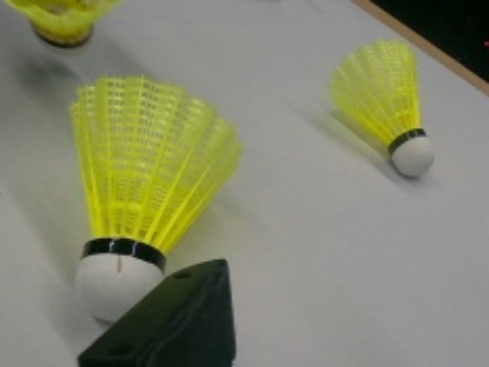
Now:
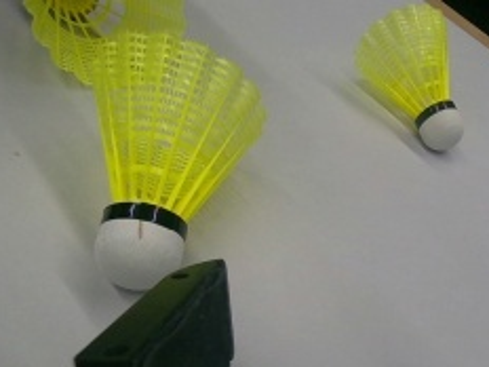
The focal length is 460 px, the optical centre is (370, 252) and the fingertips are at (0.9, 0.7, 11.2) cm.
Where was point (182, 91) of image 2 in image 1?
[158, 131]
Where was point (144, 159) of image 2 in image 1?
[123, 195]
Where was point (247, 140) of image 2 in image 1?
[223, 174]
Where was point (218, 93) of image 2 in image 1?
[193, 132]
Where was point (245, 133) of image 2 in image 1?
[221, 168]
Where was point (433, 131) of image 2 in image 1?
[405, 158]
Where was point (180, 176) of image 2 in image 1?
[158, 210]
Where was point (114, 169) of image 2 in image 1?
[94, 206]
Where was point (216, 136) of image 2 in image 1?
[192, 171]
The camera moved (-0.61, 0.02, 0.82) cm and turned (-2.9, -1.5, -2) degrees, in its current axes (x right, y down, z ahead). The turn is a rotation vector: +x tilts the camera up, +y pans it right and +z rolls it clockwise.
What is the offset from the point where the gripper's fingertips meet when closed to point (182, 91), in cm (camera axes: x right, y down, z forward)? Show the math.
Match in image 1: (158, 131)
Lens distortion: small
With the camera's turn undone = (158, 131) rotated by (2.9, 1.5, 2) degrees = (174, 100)
Disparity in y = 100 - 91 = 9 px, too small to triangulate
Depth by eye ≈ 15.6 cm
Right of the camera = (x - centre x) × depth / focal length = (182 - 370) × 15.6 / 460 = -6.4 cm
Down from the camera = (y - centre y) × depth / focal length = (91 - 252) × 15.6 / 460 = -5.5 cm
Offset = (right, down, depth) - fingertips = (-6.4, -5.5, 15.6) - (0.9, 0.7, 11.2) = (-7.3, -6.2, 4.4) cm
Between the fingers? no
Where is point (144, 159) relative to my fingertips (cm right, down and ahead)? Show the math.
Match in image 1: (123, 195)
Lens distortion: small
With the camera's turn undone = (123, 195) rotated by (2.9, 1.5, 2) degrees = (139, 164)
Disparity in x = 139 - 144 = -5 px, too small to triangulate
Depth by eye ≈ 15.1 cm
Right of the camera = (x - centre x) × depth / focal length = (144 - 370) × 15.1 / 460 = -7.4 cm
Down from the camera = (y - centre y) × depth / focal length = (159 - 252) × 15.1 / 460 = -3.1 cm
Offset = (right, down, depth) - fingertips = (-7.4, -3.1, 15.1) - (0.9, 0.7, 11.2) = (-8.3, -3.8, 3.9) cm
Between the fingers? no
